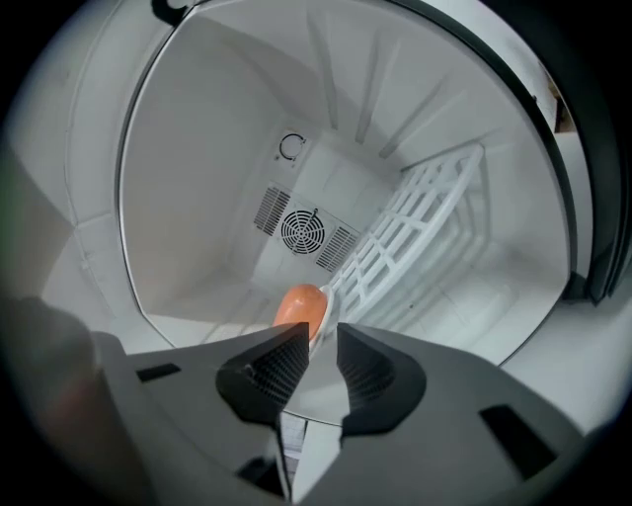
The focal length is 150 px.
- deeper object, the spot at column 349, row 164 vs the spot at column 354, row 244: the spot at column 354, row 244
- direct distance the spot at column 250, row 295–the spot at column 410, row 224: 31.3 centimeters
- estimated depth of the spot at column 410, row 224: 10.6 centimeters
- straight-line distance the spot at column 431, row 169 to the spot at column 191, row 184: 25.8 centimeters
- the spot at column 267, row 251-the spot at column 191, row 184 closer to camera: the spot at column 191, row 184
